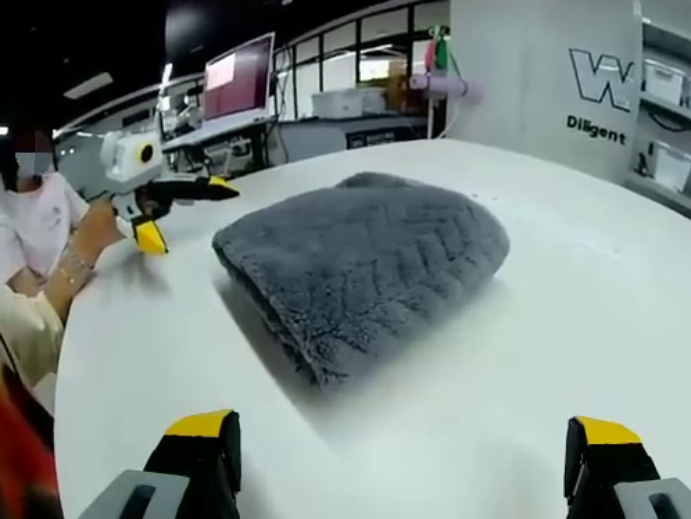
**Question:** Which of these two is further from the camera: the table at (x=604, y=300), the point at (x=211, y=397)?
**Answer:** The table at (x=604, y=300).

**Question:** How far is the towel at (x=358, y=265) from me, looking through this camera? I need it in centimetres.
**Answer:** Approx. 16.0 centimetres.

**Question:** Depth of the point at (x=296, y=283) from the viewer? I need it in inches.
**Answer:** Approx. 5.9 inches.

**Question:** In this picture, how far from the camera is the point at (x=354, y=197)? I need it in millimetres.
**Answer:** Approx. 225 millimetres.

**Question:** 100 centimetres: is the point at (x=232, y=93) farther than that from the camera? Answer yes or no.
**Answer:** No.

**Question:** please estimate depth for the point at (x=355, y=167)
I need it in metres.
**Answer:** Approx. 0.623 metres.

